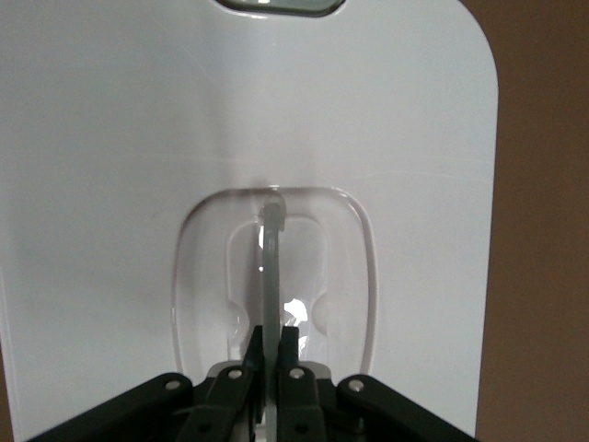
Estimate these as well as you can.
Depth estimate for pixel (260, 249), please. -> 6.9 inches
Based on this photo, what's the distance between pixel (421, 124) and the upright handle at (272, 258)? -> 4.1 inches
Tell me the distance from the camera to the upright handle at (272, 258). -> 6.7 inches
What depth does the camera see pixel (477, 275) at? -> 8.1 inches
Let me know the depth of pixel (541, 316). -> 15.8 inches
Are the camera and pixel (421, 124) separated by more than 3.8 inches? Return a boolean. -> True
